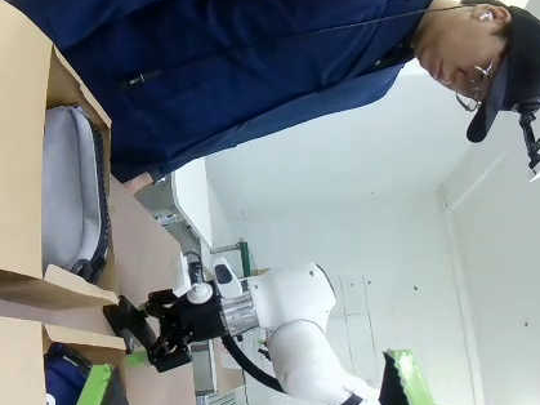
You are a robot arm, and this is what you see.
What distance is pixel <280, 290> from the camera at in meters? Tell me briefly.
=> Depth: 0.72 m.
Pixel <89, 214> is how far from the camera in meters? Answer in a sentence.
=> I'd say 0.48 m.
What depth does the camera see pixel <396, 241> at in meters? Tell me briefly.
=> Around 3.86 m.
